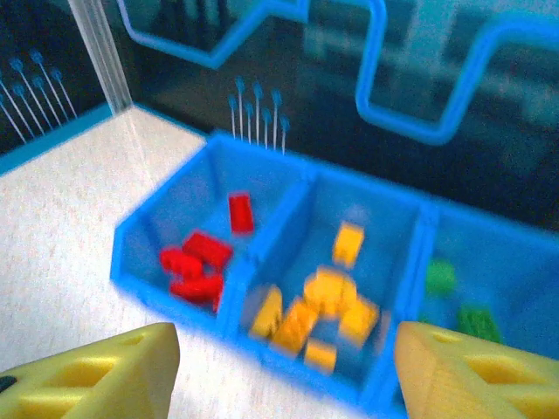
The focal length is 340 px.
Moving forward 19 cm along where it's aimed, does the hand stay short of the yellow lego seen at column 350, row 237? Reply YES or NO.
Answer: YES
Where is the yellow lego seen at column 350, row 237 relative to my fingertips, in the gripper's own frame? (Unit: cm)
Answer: Right by 9.2 cm / down by 16.4 cm / forward by 33.5 cm
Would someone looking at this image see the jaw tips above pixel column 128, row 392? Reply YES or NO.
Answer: YES
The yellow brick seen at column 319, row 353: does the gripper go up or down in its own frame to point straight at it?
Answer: Down
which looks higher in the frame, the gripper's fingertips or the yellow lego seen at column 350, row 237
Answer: The yellow lego seen at column 350, row 237
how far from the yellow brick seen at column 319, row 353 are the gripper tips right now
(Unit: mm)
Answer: 291 mm
